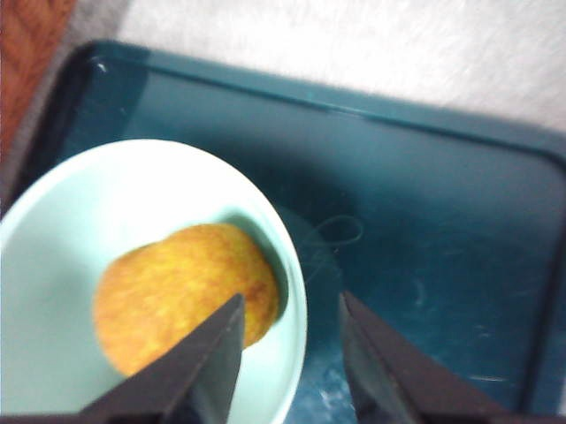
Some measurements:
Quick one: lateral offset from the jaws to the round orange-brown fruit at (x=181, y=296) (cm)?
left 3.8
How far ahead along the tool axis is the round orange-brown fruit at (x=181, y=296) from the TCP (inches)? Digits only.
0.5
